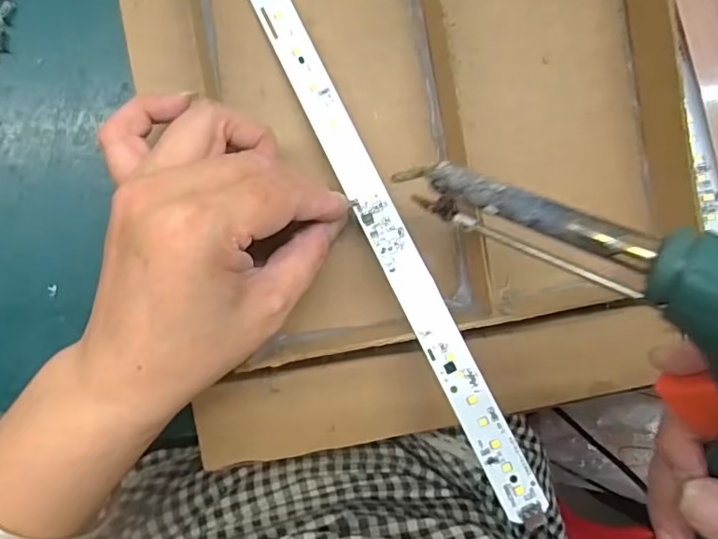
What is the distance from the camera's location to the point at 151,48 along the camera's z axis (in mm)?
266

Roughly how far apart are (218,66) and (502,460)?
22.2 cm

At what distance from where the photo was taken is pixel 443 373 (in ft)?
0.799

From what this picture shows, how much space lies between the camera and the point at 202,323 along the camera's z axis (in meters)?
0.197

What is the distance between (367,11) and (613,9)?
0.130 meters

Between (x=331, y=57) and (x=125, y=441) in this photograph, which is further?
(x=331, y=57)

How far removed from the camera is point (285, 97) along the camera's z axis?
273mm

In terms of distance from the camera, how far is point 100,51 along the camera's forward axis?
268 mm

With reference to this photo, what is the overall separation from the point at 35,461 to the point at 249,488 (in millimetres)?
145

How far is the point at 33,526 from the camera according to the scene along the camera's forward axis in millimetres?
214

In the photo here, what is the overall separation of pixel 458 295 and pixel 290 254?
0.095 metres

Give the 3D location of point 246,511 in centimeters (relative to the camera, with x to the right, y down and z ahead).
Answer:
(-6.4, 13.7, 32.0)

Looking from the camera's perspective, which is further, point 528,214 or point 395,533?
point 395,533

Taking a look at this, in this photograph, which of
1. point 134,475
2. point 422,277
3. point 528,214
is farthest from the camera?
point 134,475

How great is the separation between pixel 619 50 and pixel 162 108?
0.231 meters

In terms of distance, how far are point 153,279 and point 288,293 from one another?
56mm

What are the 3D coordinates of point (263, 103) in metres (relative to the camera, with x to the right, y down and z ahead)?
(-0.047, -0.083, 0.272)

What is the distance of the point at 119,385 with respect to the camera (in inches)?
8.09

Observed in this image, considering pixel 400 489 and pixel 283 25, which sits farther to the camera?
pixel 400 489

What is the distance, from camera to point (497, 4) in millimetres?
282

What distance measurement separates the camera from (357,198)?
0.257m

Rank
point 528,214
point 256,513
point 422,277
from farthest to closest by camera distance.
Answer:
point 256,513 → point 422,277 → point 528,214

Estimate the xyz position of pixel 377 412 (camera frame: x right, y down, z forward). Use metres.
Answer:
(0.009, 0.072, 0.283)
